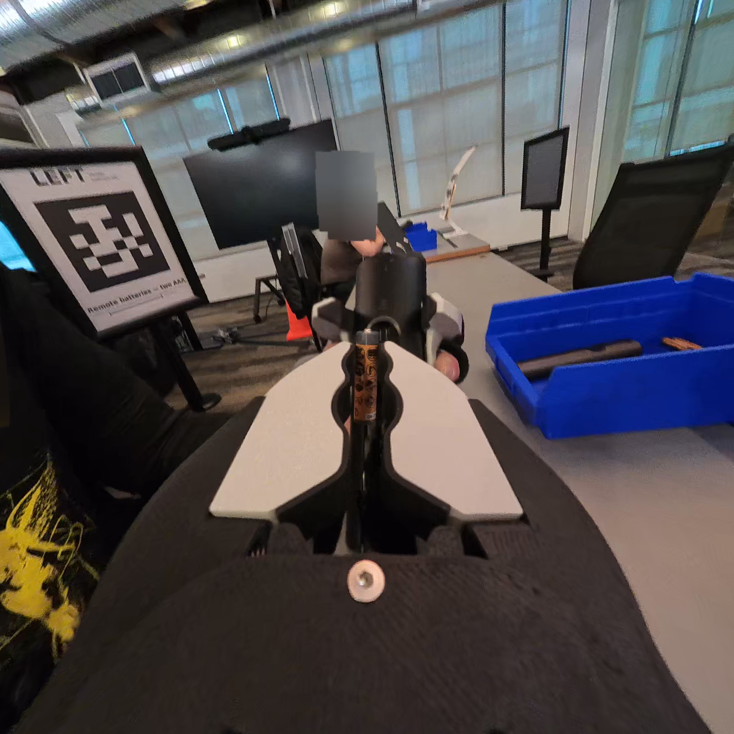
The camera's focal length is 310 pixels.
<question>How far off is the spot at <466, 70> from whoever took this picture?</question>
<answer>The depth is 391 centimeters.</answer>
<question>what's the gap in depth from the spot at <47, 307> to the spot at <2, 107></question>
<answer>It's 357 centimeters deeper.</answer>
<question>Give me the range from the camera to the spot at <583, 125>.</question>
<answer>It's roughly 398 centimeters from the lens.</answer>
